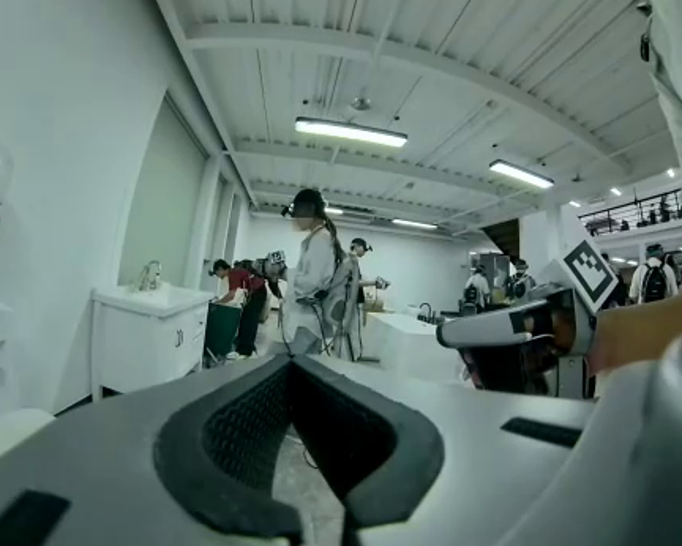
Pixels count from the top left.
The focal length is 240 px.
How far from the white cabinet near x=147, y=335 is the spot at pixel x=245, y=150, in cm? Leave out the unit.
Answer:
286
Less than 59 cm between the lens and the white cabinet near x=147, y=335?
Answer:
no
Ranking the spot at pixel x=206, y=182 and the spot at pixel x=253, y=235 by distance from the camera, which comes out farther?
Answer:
spot at pixel x=253, y=235
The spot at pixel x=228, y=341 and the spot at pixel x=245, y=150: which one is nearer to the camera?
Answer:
spot at pixel x=228, y=341
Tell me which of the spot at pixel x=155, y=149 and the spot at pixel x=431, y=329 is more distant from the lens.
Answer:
spot at pixel x=431, y=329
